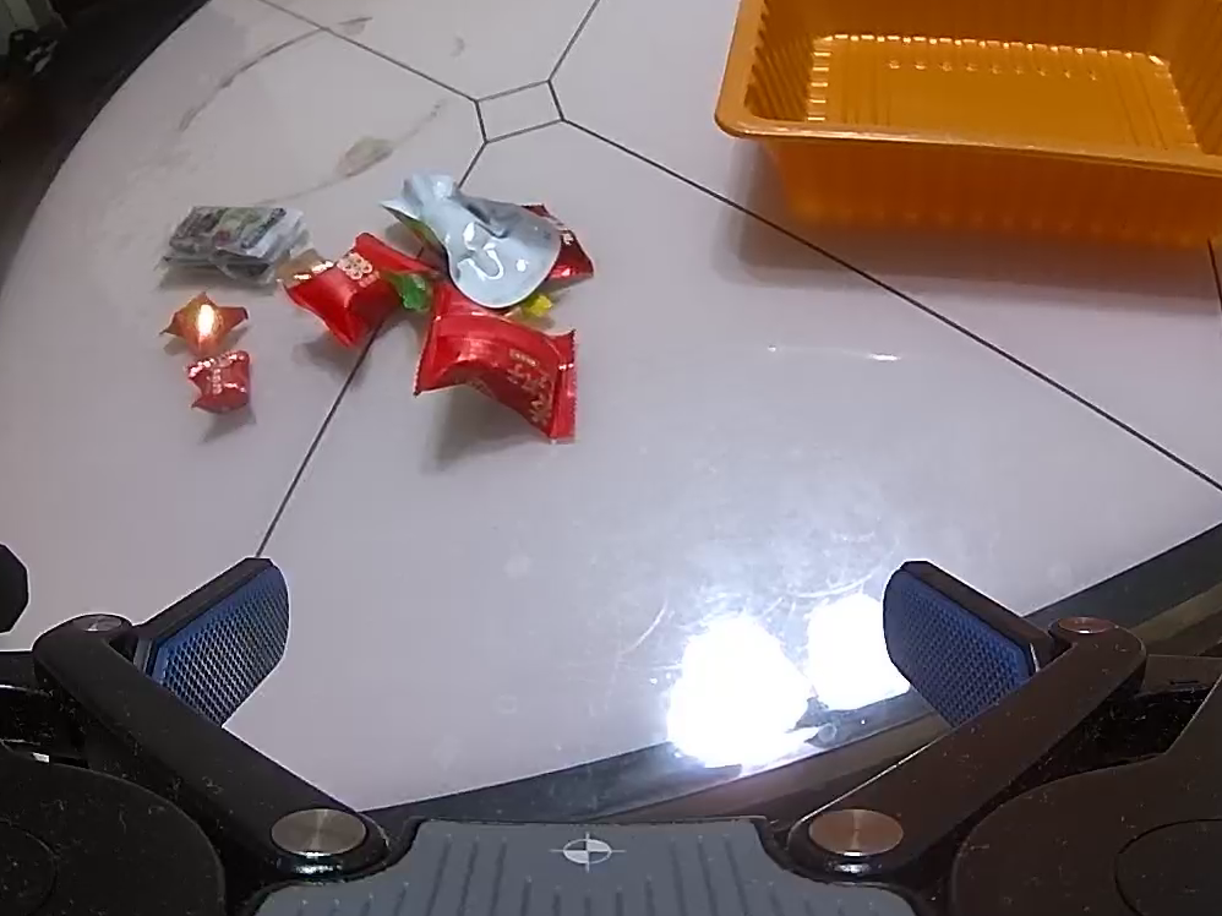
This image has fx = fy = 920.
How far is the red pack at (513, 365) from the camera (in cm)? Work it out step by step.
Real span ~ 6.4 cm
Edges: (426, 335), (575, 387)
Span in the image = sqrt((575 - 426)**2 + (387 - 335)**2) = 158 px
Distance = focal length * real span / span in the image = 920 * 6.4 / 158 = 37.3 cm
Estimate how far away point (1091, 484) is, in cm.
30.1
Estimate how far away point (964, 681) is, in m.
0.108
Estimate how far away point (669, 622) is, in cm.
30.4
